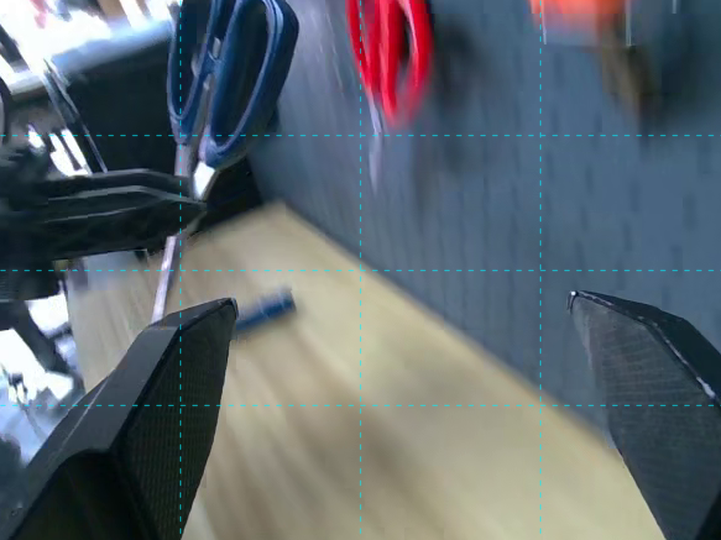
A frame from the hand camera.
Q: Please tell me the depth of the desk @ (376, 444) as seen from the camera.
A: Approximately 13.8 in.
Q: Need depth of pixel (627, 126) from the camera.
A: Approximately 8.4 in.
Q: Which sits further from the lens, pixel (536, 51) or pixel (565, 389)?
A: Pixel (565, 389).
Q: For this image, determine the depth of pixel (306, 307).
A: Approximately 19.5 in.
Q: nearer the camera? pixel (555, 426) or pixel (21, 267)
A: Pixel (21, 267).
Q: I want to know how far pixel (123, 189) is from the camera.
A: Approximately 8.7 in.
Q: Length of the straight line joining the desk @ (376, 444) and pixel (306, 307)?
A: Approximately 7.1 in.
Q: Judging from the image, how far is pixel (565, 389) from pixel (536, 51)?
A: Approximately 8.8 in.
